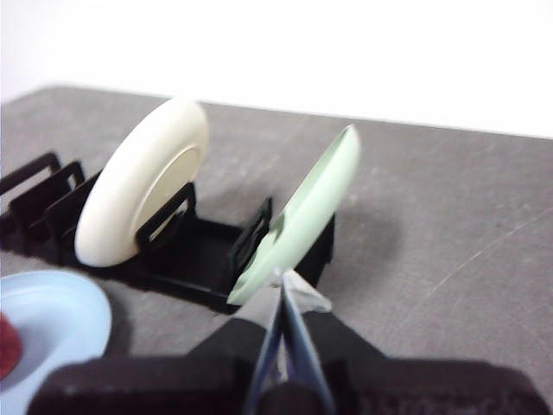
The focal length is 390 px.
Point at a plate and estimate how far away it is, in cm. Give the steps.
Position in the image: (160, 156)
Edges: (80, 261), (199, 106)
Span in pixels = √((199 − 80)² + (261 − 106)²) = 195 px
True span ≈ 18.8 cm
Distance = focal length × true span ÷ span in pixels = 390 × 18.8 ÷ 195 = 37.6 cm
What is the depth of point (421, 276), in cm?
43.0
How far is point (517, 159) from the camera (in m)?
0.63
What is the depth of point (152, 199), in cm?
37.7
